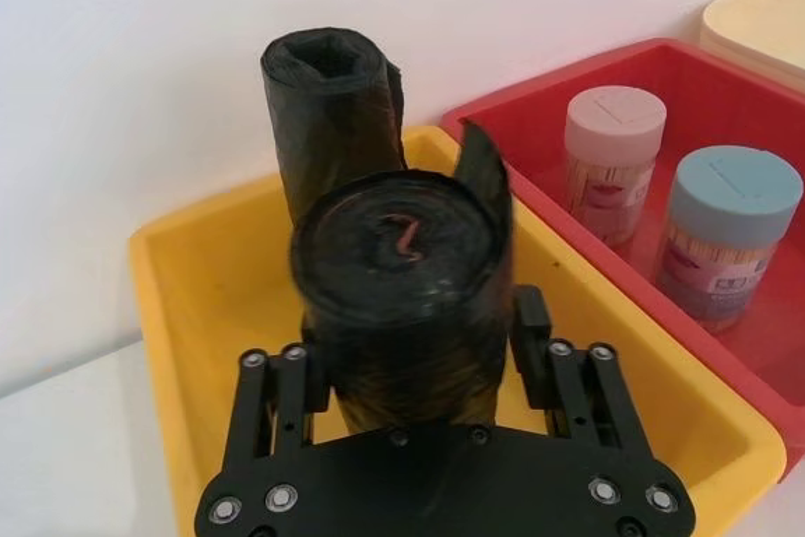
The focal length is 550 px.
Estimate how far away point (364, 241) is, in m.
0.111
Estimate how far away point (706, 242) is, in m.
0.242
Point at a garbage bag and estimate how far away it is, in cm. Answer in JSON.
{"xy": [403, 281], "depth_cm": 10.2}
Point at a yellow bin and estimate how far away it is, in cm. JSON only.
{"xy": [201, 288], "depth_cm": 28.2}
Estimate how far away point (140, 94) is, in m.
0.242
